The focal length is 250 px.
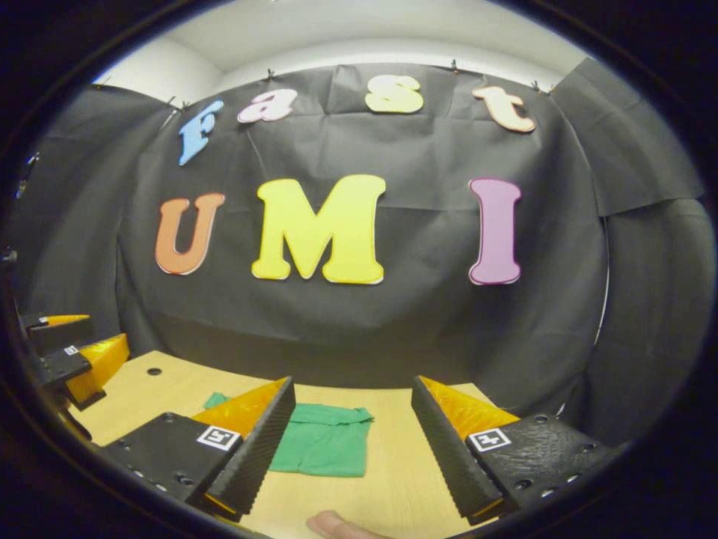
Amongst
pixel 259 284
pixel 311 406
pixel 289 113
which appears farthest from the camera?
pixel 289 113

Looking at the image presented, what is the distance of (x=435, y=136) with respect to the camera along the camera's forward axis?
0.592 m

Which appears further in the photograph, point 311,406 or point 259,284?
point 259,284

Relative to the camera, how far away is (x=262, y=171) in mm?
622

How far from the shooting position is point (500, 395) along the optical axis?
53.8 centimetres

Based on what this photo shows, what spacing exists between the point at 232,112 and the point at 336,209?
721mm

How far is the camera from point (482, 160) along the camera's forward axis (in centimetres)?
56.1

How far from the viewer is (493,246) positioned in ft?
1.684

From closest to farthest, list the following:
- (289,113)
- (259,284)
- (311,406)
(311,406)
(259,284)
(289,113)

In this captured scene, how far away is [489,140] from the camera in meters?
0.565

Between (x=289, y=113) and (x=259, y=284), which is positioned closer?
(x=259, y=284)

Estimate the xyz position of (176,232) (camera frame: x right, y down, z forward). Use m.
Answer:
(-0.612, -0.147, 0.628)

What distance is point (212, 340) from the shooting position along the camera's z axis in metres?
0.594

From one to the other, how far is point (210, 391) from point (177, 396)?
104mm

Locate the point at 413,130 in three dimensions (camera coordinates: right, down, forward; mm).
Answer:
(165, -479, 603)

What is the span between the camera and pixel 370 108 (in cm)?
62.2

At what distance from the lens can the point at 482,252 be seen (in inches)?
20.38

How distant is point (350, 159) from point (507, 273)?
533mm

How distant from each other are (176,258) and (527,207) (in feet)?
3.512

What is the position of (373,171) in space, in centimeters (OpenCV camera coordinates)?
(3.9, -29.5, 59.1)

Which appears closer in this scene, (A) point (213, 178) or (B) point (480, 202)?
(B) point (480, 202)

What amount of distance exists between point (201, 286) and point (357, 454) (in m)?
0.641

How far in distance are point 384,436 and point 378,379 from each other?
0.700ft
